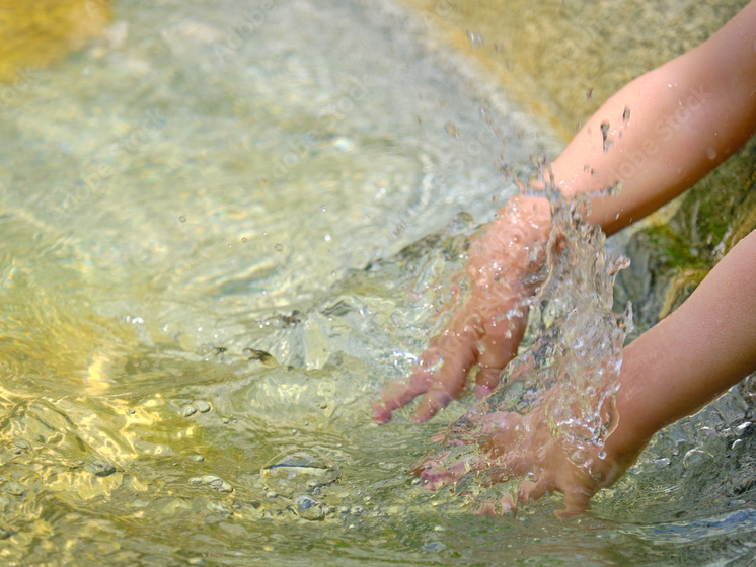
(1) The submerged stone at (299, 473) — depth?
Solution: approximately 658 mm
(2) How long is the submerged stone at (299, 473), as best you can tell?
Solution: approximately 37 mm
